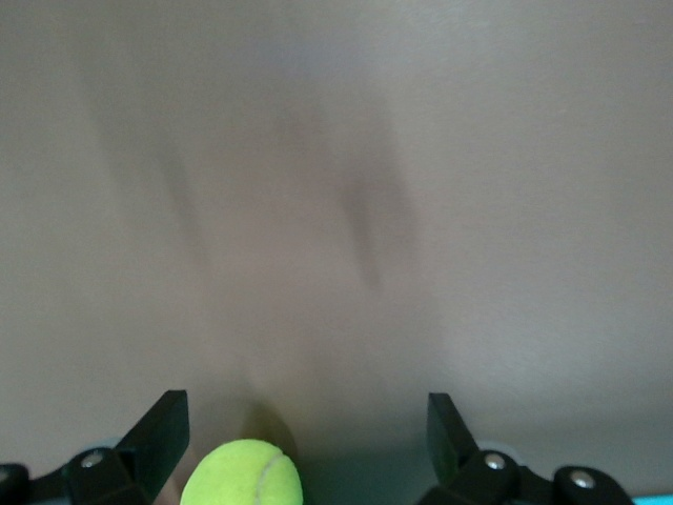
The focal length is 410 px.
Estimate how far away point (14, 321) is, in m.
0.26
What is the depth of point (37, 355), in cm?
26.5
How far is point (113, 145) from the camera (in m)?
0.23
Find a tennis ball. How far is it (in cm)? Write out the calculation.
Location: (242, 473)
Opposite edges: (194, 471), (297, 471)
Span in pixels = 297 - 194 = 103 px
Actual span: about 5.5 cm
Distance from the camera = focal length * actual span / span in pixels = 410 * 5.5 / 103 = 21.9 cm
